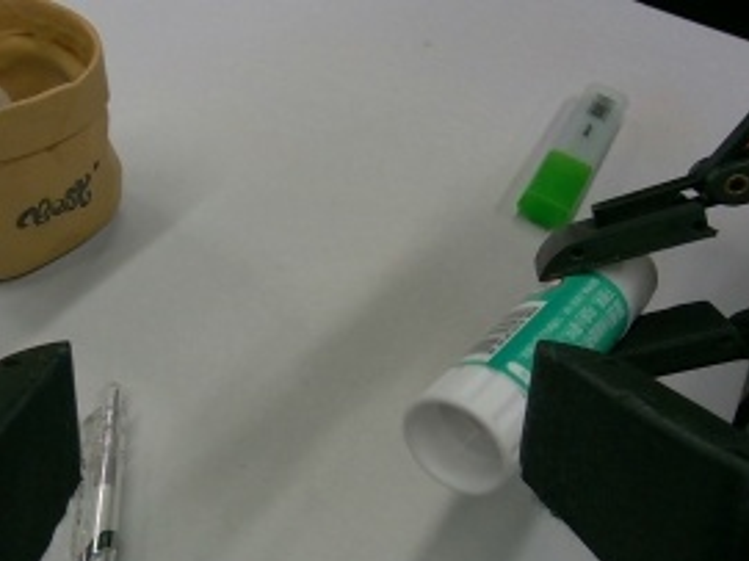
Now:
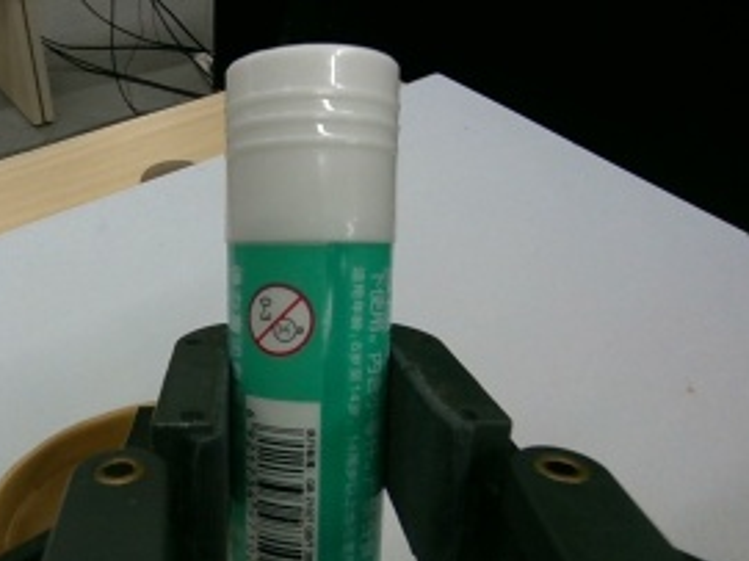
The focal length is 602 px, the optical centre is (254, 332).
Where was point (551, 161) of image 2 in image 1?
out of view
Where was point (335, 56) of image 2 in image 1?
out of view
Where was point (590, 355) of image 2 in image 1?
[357, 32]
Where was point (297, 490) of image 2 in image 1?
moved
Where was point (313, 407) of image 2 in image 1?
moved
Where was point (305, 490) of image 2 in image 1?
moved
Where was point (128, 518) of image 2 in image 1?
on the gripper
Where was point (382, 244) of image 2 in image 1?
moved
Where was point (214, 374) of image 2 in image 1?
on the gripper
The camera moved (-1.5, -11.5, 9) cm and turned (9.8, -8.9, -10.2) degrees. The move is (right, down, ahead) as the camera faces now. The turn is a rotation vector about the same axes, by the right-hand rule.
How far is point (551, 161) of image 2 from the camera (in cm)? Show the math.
In image 1: out of view, so can't triangulate
Estimated depth ~ 40.7 cm
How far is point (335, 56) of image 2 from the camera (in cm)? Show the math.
In image 1: out of view, so can't triangulate
Estimated depth ~ 7.2 cm
